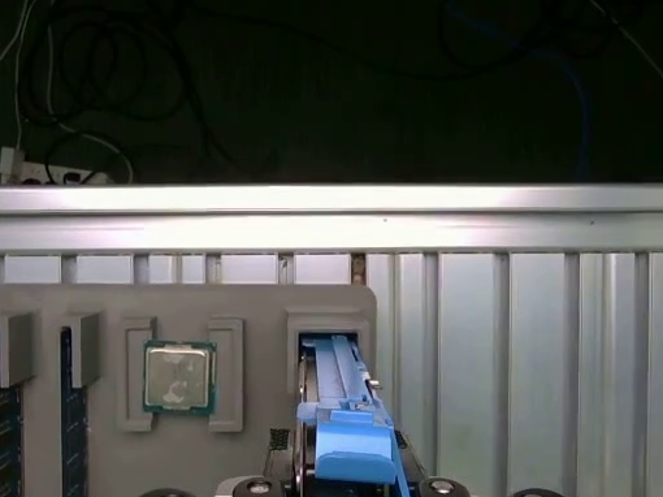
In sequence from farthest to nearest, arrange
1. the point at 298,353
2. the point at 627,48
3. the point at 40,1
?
the point at 627,48, the point at 40,1, the point at 298,353

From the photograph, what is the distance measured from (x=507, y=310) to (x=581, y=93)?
1039 millimetres

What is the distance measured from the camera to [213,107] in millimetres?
1097

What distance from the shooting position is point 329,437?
0.124 metres

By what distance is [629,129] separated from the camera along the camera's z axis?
1158 mm

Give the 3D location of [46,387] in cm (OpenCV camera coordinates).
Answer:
(-15.3, 7.4, 26.7)

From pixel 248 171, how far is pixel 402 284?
864 mm

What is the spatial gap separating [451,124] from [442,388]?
932 millimetres

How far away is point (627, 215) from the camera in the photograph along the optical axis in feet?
0.964

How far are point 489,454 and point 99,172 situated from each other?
1.027 metres

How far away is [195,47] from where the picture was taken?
1092 millimetres

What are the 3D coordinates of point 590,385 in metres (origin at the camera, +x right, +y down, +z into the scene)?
(0.147, 0.078, 0.295)

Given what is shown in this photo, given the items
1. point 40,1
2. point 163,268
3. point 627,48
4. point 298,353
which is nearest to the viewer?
point 298,353

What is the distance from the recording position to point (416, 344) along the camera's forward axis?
0.289 meters

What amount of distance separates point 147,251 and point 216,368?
0.075 meters

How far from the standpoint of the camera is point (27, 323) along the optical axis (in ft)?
0.855

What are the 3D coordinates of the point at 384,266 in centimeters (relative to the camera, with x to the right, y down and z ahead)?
(2.9, 1.0, 28.7)

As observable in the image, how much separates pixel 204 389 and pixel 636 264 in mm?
248

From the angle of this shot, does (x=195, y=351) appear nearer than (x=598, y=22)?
Yes

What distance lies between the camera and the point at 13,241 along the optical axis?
0.274 meters

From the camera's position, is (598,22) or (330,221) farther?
(598,22)

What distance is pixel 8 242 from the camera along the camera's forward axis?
0.898 ft

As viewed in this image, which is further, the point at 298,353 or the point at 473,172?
the point at 473,172
